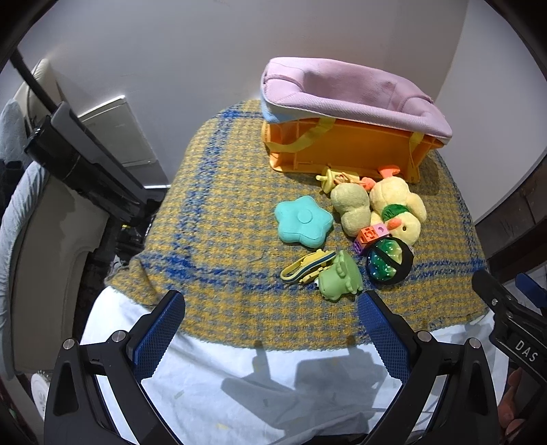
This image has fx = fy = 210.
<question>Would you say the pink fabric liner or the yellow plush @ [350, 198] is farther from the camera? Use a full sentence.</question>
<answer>In this photo, of the pink fabric liner and the yellow plush @ [350, 198], the more distant one is the pink fabric liner.</answer>
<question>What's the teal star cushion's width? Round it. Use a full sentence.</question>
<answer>In reality, the teal star cushion is 8 centimeters wide.</answer>
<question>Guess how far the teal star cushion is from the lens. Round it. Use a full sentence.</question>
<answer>The teal star cushion sits 29 centimeters from the camera.</answer>
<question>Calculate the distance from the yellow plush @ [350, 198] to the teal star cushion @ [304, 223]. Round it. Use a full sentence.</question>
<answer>The direct distance between the yellow plush @ [350, 198] and the teal star cushion @ [304, 223] works out to 7 centimeters.</answer>
